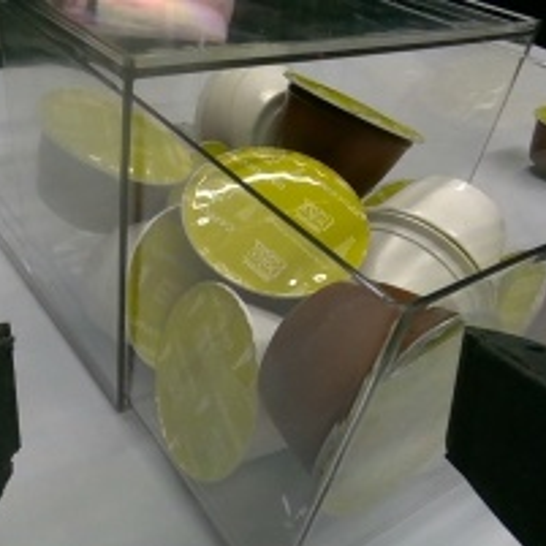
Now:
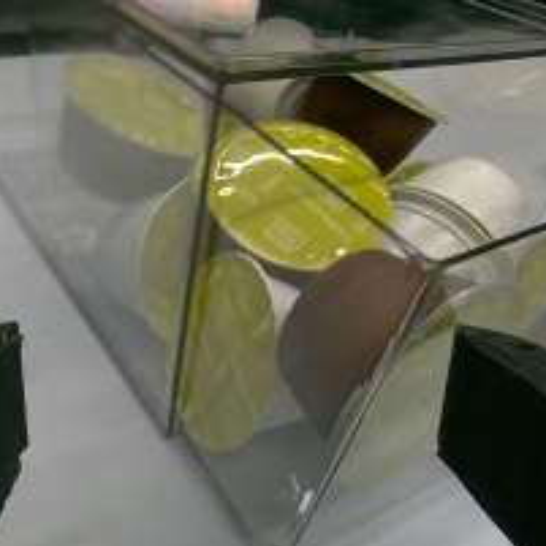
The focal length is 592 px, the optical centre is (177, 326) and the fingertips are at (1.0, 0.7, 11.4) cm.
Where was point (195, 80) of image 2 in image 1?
[117, 83]
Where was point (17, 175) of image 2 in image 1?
out of view
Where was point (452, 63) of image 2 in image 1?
[360, 55]
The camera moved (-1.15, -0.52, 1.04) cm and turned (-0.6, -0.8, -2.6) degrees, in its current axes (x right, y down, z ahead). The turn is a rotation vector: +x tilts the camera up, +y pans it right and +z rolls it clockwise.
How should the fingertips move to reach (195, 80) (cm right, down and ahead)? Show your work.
In image 1: (117, 83)
Lens distortion: small
With the camera's turn undone = (117, 83) rotated by (0.6, 0.8, 2.6) degrees = (136, 74)
Disparity in x = 136 − 195 = -59 px
Pixels from centre = 136 − 177 = -41 px
Depth = (focal length × move right − pixels from centre × move ahead) / disparity = (592 × (-1.15) − (-41) × 1.04) / (-59) = (-680.8 − (-42.64)) / (-59) = -638.16 / (-59) = 10.8 cm
Right of the camera = (x − centre x) × depth / focal length = (195 − 177) × 10.8 / 592 = 0.3 cm
Down from the camera = (y − centre y) × depth / focal length = (80 − 326) × 10.8 / 592 = -4.5 cm
Offset = (right, down, depth) − fingertips = (0.3, -4.5, 10.8) − (1.0, 0.7, 11.4) = (-0.7, -5.2, -0.6) cm
Would closing now pinch that exact spot? no
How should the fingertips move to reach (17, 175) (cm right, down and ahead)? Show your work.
In image 1: out of view, so can't triangulate
Depth by eye ≈ 24.7 cm
Right of the camera = (x − centre x) × depth / focal length = (17 − 177) × 24.7 / 592 = -6.7 cm
Down from the camera = (y − centre y) × depth / focal length = (175 − 326) × 24.7 / 592 = -6.3 cm
Offset = (right, down, depth) − fingertips = (-6.7, -6.3, 24.7) − (1.0, 0.7, 11.4) = (-7.7, -7.0, 13.3) cm
Would closing now pinch that exact spot? no
